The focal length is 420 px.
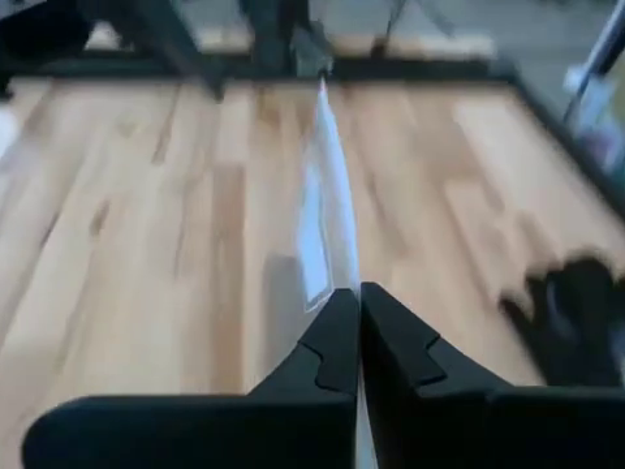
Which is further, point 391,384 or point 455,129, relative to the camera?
point 455,129

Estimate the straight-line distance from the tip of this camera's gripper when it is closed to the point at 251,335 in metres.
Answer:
0.24

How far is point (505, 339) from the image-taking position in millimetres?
348

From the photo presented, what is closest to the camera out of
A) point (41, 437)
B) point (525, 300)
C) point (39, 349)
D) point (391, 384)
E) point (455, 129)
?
point (41, 437)

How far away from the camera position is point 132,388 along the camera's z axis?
300 mm

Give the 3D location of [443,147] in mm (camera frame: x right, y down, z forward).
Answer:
(165, -109, 534)

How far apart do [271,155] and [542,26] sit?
11.813ft

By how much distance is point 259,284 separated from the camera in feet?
1.22

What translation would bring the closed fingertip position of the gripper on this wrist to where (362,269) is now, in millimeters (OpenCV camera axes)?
(35, 13, 281)

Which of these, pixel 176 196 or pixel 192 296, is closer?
pixel 192 296

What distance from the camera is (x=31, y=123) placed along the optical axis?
512 mm

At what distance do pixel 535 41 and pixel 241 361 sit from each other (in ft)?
11.45

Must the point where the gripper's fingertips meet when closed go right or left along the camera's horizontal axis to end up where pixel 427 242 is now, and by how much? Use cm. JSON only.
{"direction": "right", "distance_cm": 10.2}

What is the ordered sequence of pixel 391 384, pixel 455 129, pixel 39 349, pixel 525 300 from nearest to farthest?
pixel 391 384, pixel 39 349, pixel 525 300, pixel 455 129

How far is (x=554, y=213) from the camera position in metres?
0.46

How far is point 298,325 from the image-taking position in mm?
345

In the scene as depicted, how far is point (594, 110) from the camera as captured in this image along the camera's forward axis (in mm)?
1476

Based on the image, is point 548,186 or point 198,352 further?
point 548,186

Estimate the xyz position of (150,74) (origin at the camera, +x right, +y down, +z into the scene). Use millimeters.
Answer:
(-228, -224, 595)

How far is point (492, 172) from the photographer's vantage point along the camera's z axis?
0.51m

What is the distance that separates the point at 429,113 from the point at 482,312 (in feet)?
1.07

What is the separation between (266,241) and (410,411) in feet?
1.14

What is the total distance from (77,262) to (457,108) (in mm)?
517

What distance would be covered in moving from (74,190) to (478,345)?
1.357 ft

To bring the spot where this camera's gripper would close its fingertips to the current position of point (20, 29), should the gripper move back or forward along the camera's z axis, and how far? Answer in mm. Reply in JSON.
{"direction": "forward", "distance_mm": 83}

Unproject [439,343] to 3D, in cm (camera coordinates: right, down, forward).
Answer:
(2.2, 1.9, 7.2)

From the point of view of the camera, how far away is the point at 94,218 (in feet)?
1.35
